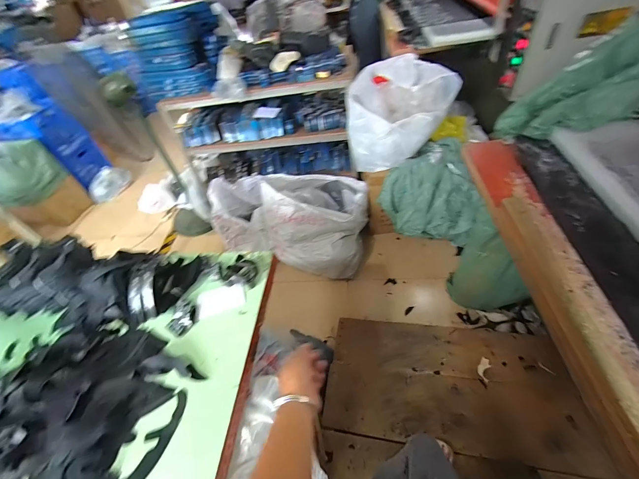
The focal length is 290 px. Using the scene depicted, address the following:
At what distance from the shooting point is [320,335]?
5.502ft

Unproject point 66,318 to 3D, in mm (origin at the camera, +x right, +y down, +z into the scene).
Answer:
(-844, 264, 957)

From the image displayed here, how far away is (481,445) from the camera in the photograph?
3.571ft

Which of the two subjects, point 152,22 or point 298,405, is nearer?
point 298,405

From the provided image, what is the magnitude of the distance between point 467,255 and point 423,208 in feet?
1.200

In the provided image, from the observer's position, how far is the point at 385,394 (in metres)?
1.255

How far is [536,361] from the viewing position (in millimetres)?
1252

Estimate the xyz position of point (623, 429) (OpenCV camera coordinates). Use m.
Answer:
(0.388, 0.243, 0.366)

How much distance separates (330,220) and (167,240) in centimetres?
143.2

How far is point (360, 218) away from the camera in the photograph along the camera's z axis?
1743mm

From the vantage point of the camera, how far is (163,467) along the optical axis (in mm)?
669

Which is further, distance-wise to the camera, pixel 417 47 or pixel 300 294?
pixel 300 294

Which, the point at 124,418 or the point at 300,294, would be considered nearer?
the point at 124,418

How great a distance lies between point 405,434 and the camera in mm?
1129

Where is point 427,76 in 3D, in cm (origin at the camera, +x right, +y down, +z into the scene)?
(50.8, -76.9, 135.5)

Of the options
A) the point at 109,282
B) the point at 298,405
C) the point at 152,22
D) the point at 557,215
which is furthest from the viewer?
the point at 152,22

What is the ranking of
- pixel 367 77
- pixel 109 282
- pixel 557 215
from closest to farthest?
pixel 557 215 → pixel 109 282 → pixel 367 77

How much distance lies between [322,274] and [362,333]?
521mm

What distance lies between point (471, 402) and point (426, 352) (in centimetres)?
24.3

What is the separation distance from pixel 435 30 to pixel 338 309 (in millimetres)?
1663

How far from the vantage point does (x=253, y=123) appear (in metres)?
1.670

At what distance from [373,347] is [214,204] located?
3.840 ft

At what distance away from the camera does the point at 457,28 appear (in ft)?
4.862
